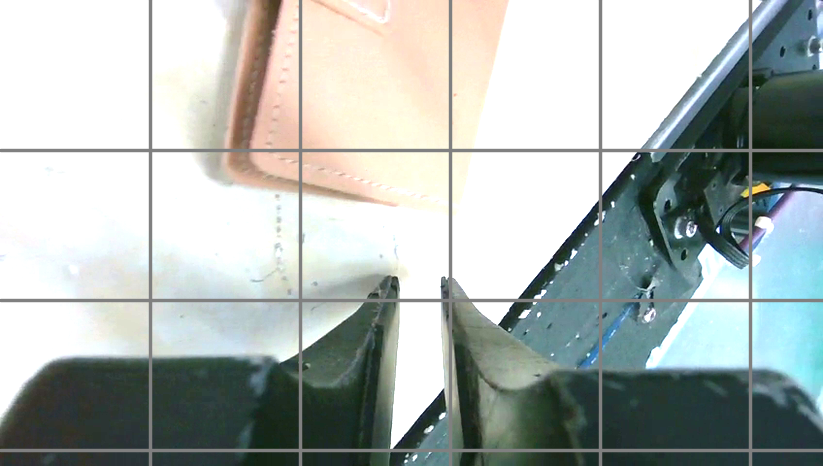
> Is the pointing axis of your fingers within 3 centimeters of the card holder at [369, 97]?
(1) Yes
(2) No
(2) No
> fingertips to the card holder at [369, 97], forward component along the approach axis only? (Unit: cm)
1.9 centimeters
